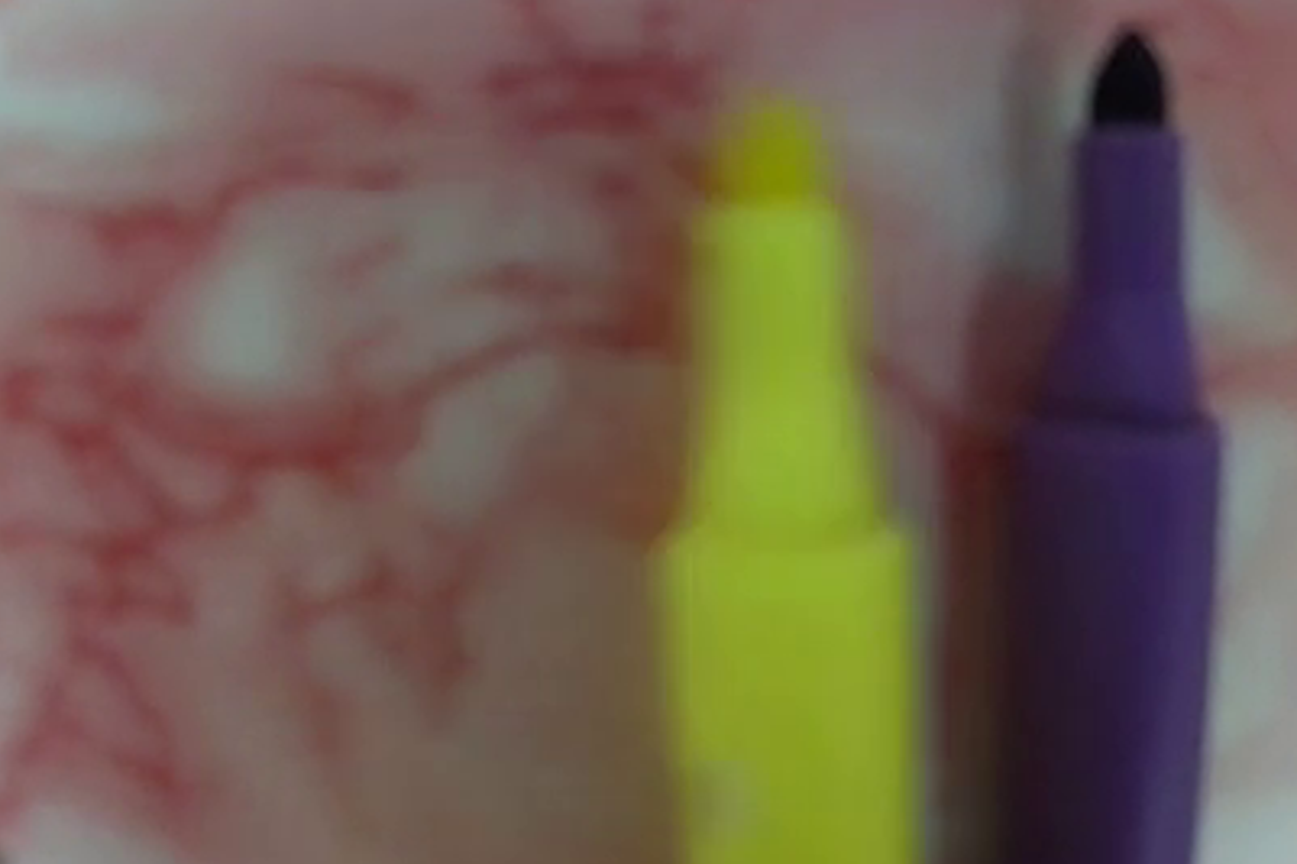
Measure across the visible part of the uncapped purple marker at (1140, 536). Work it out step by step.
True size ≈ 1.5 cm
Edge pixels: (1002, 528), (1219, 541)
Size in the image = √((1219 - 1002)² + (541 - 528)²) = 217 px
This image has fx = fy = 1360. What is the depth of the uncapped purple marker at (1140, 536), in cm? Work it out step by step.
Distance from the camera = focal length · true size / size in the image = 1360 · 1.5 / 217 = 9.4 cm
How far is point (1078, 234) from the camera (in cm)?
8.7
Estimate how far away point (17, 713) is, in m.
0.075
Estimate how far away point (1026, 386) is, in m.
0.095
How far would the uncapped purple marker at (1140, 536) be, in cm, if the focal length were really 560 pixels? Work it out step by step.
Distance from the camera = focal length · true size / size in the image = 560 · 1.5 / 217 = 3.9 cm
